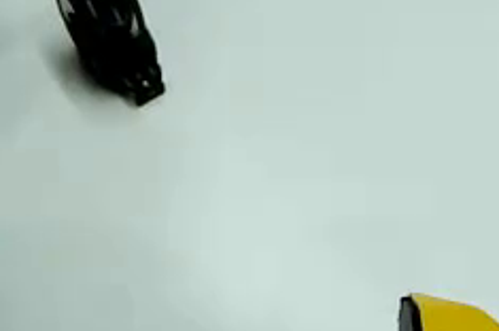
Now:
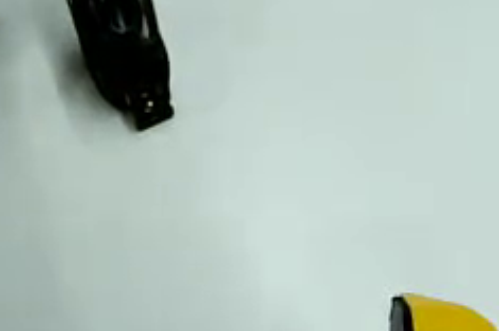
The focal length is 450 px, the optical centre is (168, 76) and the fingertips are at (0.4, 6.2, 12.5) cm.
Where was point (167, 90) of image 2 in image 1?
[158, 70]
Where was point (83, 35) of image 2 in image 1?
[78, 35]
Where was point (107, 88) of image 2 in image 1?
[104, 76]
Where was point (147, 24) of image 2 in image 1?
[136, 19]
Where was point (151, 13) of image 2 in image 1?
[138, 10]
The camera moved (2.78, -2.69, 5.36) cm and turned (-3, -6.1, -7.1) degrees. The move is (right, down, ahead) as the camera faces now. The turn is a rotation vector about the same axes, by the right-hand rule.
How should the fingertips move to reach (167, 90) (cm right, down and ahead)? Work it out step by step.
Match in image 1: (158, 70)
Lens distortion: small
Corrected for the turn = (158, 70) rotated by (3, 6.1, 7.1) degrees = (208, 48)
Disparity in y = 48 - 90 = -42 px
Pixels from centre = 48 - 76 = -28 px
Depth = (focal length * move down - pixels from centre * move ahead) / disparity = (450 * (-2.69) - (-28) * 5.36) / (-42) = (-1210.5 - (-150.08)) / (-42) = -1060.42 / (-42) = 25.2 cm
Right of the camera = (x - centre x) * depth / focal length = (167 - 168) * 25.2 / 450 = -0.1 cm
Down from the camera = (y - centre y) * depth / focal length = (90 - 76) * 25.2 / 450 = 0.8 cm
From the fingertips = (right, down, depth) - fingertips = (-0.1, 0.8, 25.2) - (0.4, 6.2, 12.5) = (-0.5, -5.4, 12.7) cm
Would closing now pinch that exact spot? no
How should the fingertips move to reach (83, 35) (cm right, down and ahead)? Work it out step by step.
Match in image 1: (78, 35)
Lens distortion: small
Corrected for the turn = (78, 35) rotated by (3, 6.1, 7.1) degrees = (134, 4)
Disparity in x = 134 - 83 = 51 px
Pixels from centre = 134 - 168 = -34 px
Depth = (focal length * move right - pixels from centre * move ahead) / disparity = (450 * 2.78 - (-34) * 5.36) / 51 = (1251 - (-182.24)) / 51 = 1433.24 / 51 = 28.1 cm
Right of the camera = (x - centre x) * depth / focal length = (83 - 168) * 28.1 / 450 = -5.3 cm
Down from the camera = (y - centre y) * depth / focal length = (35 - 76) * 28.1 / 450 = -2.6 cm
From the fingertips = (right, down, depth) - fingertips = (-5.3, -2.6, 28.1) - (0.4, 6.2, 12.5) = (-5.7, -8.8, 15.6) cm
Would closing now pinch that exact spot? no
